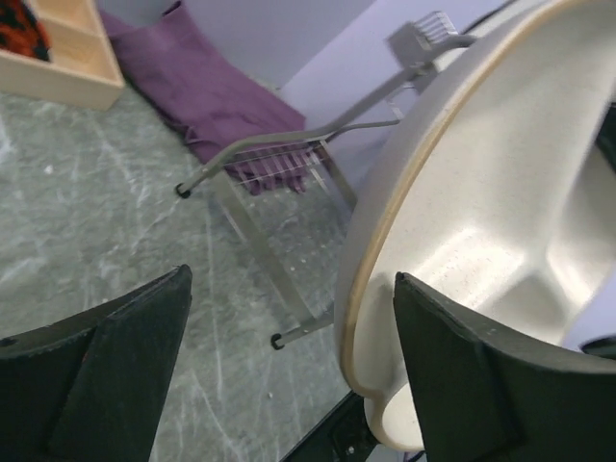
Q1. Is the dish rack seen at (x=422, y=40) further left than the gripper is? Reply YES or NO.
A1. NO

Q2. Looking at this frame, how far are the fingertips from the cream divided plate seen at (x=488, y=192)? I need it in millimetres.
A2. 92

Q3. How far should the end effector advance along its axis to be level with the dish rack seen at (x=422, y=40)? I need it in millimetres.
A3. 296

